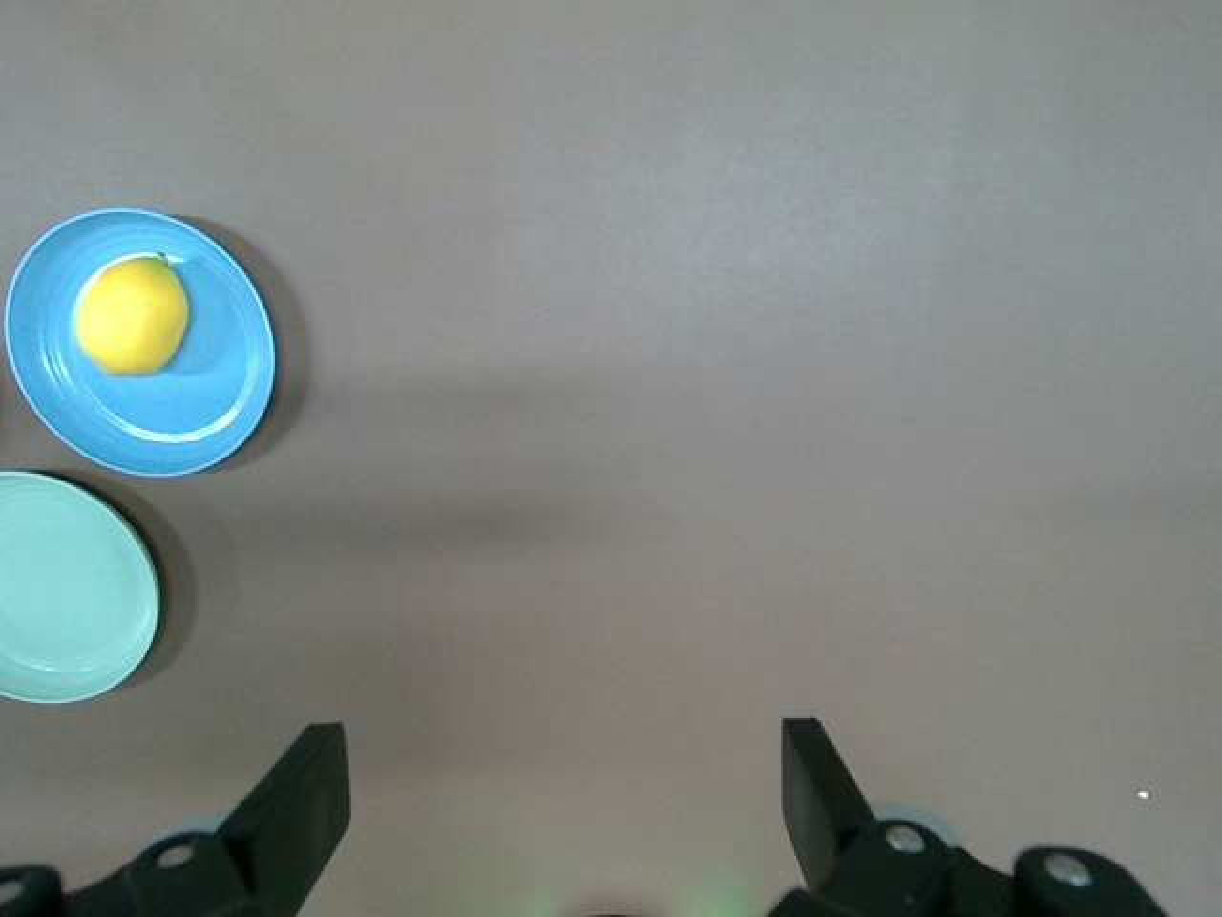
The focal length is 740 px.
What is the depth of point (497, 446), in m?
0.579
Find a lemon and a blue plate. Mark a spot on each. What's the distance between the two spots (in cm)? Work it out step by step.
Lemon: pixel (134, 310), depth ≈ 50.8 cm
Blue plate: pixel (180, 419), depth ≈ 56.6 cm
Offset in the image plane ≈ 7.2 cm
Depth offset = 56.6 - 50.8 = 5.8 cm
Total distance = √(offset in the image plane² + depth offset²) = √(7.2² + 5.8²) = 9.2 cm
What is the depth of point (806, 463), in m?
0.578
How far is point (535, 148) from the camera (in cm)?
53.2
